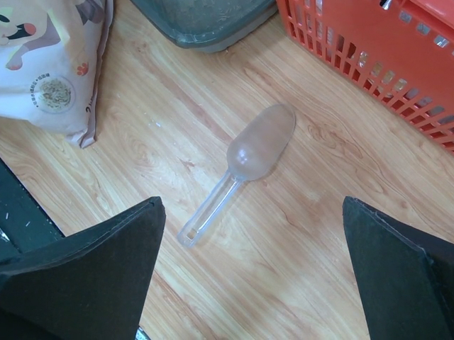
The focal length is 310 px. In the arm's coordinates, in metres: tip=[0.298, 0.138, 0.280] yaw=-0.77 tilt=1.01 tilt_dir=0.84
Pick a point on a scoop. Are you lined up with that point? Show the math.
Scoop: pixel (257, 145)
Going straight down, the gripper lands at: (266, 207)
Gap right in the picture ≈ -0.009 m
Gap up in the picture ≈ 0.080 m
Picture right, in the arm's axes = (cos(yaw), sin(yaw)) = (cos(-0.77), sin(-0.77)) = (0.718, -0.696)
Picture up, in the arm's axes = (-sin(yaw), cos(yaw)) = (0.696, 0.718)
Move = gap right · picture right + gap up · picture up = -0.009 · (0.718, -0.696) + 0.080 · (0.696, 0.718) = (0.049, 0.064) m
Target = tip + move = (0.298, 0.138) + (0.049, 0.064) = (0.347, 0.202) m
Length of the move = √(0.049² + 0.064²) = 0.081 m
Lined up (within 0.02 m)? 0.081 ≥ 0.02, so no
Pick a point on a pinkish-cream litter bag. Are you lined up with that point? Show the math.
Pinkish-cream litter bag: pixel (30, 42)
Going straight down, the gripper lands at: (266, 207)
Gap right in the picture ≈ -0.281 m
Gap up in the picture ≈ 0.201 m
Picture right, in the arm's axes = (cos(yaw), sin(yaw)) = (cos(-0.77), sin(-0.77)) = (0.718, -0.696)
Picture up, in the arm's axes = (-sin(yaw), cos(yaw)) = (0.696, 0.718)
Move = gap right · picture right + gap up · picture up = -0.281 · (0.718, -0.696) + 0.201 · (0.696, 0.718) = (-0.062, 0.340) m
Target = tip + move = (0.298, 0.138) + (-0.062, 0.340) = (0.236, 0.478) m
Length of the move = √((-0.062)² + 0.340²) = 0.346 m
Lined up (within 0.02 m)? 0.346 ≥ 0.02, so no
